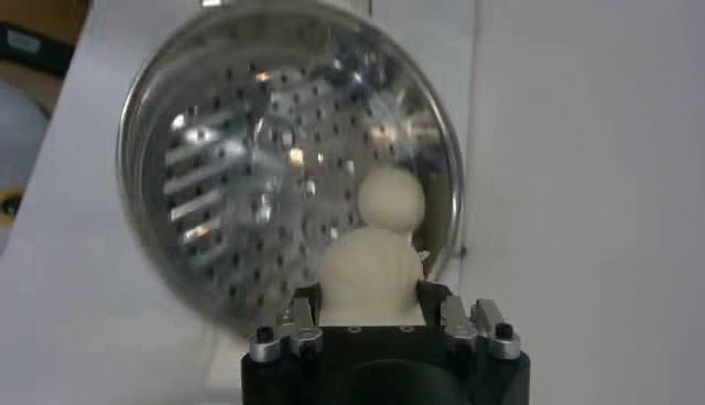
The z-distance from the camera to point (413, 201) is 35.2 cm.
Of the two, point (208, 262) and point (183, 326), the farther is point (183, 326).
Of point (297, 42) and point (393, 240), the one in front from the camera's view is point (393, 240).
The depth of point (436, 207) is 35.4 cm.
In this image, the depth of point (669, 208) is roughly 35.1 cm.
